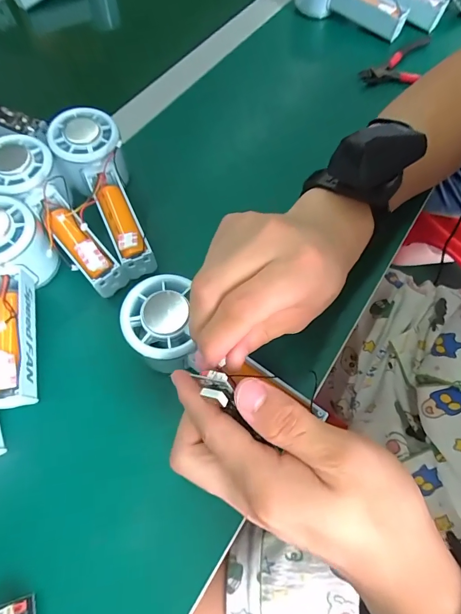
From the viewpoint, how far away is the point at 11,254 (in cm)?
26.8

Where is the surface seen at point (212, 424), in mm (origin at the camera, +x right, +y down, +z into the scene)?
(-9, 60, 188)

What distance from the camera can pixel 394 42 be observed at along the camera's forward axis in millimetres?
467

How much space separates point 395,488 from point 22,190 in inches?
12.69

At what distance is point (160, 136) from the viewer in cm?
42.2

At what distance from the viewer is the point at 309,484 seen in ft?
0.526

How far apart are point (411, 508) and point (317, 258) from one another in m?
0.124

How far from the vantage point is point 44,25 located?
56.2 cm

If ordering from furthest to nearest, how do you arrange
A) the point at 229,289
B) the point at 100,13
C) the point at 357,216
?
the point at 100,13
the point at 357,216
the point at 229,289

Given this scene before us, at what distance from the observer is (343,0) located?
47.2cm

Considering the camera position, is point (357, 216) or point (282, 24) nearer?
point (357, 216)

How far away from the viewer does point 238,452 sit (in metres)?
0.176

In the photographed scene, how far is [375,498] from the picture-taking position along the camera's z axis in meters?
0.159

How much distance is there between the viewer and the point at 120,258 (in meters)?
0.294

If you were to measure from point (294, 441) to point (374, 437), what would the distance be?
0.859ft

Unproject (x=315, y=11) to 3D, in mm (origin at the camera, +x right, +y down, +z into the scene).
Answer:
(117, -405, 493)

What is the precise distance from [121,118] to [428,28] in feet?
1.383

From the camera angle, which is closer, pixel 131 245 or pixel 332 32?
pixel 131 245

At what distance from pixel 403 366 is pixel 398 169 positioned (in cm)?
25.9

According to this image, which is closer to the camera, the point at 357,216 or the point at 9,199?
the point at 357,216

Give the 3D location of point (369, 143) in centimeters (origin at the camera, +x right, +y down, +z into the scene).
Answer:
(8.2, -9.6, 21.0)

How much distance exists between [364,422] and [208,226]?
326 mm

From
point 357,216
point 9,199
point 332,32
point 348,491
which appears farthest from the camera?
point 332,32
